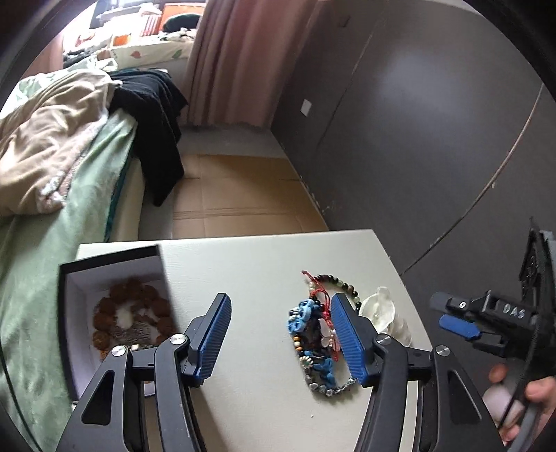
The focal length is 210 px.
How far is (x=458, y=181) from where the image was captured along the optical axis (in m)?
0.427

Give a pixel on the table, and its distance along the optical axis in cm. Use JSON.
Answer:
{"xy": [264, 257], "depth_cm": 25.3}

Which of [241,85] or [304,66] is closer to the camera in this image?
[304,66]

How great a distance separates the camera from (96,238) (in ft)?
0.811

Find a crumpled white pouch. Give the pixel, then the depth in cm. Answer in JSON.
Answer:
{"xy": [379, 309], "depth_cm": 23.5}

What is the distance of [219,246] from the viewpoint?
244 mm

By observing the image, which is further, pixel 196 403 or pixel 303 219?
pixel 303 219

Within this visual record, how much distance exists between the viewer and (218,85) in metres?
1.047

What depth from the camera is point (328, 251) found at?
0.943 feet

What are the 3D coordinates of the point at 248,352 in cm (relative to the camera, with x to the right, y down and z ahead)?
(-2.9, 10.4, 18.1)

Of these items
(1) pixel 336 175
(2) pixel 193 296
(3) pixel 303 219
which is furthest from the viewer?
(3) pixel 303 219

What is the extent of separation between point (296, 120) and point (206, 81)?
630 millimetres

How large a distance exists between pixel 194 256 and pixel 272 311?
105 millimetres

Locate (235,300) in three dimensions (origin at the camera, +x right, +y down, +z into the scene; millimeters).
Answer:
(-45, 60, 210)

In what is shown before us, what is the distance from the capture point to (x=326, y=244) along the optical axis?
296mm

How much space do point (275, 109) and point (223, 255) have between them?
1.510 metres

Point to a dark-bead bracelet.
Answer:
(339, 282)

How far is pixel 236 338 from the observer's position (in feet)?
0.612

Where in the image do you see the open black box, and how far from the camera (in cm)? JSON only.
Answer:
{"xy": [111, 278], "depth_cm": 14.6}

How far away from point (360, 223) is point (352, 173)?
214 millimetres

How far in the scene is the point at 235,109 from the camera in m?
1.267
